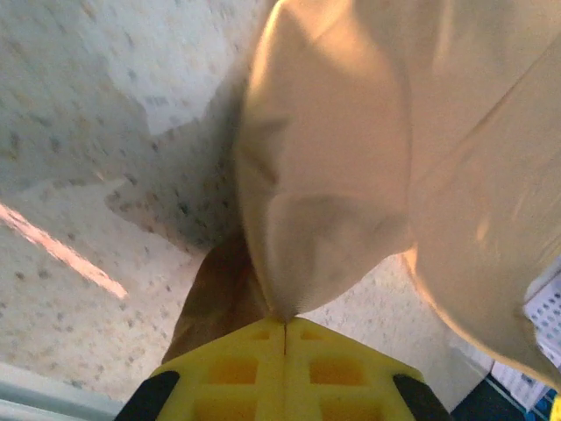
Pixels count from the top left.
Input: Which has the larger distance to the camera, the point at column 181, row 86 or the point at column 415, row 112? Answer in a sentence.
Output: In terms of distance to the camera, between the point at column 181, row 86 and the point at column 415, row 112 the larger belongs to the point at column 415, row 112.
Input: Looking at this photo, what's the depth of the point at column 125, row 52 in inches? A rough figure will do. Answer in a sentence.
Output: The distance between the lens and the point at column 125, row 52 is 4 inches.
Input: What distance is the point at column 109, row 209 from the camera at in inches? A rough figure will do. Answer in a sentence.
Output: Looking through the camera, the point at column 109, row 209 is about 5 inches away.
Input: Estimate depth: the point at column 67, row 122. Answer in inches. A rough figure will do. Answer in a sentence.
Output: In camera coordinates, the point at column 67, row 122 has a depth of 4 inches.
Input: What's the camera's distance to the point at column 46, row 55 in inches? A rough figure will do. Answer in a sentence.
Output: Measured from the camera, the point at column 46, row 55 is 4 inches away.
Input: Is the point at column 217, row 29 more distant from the camera than 3.1 inches?
Output: yes
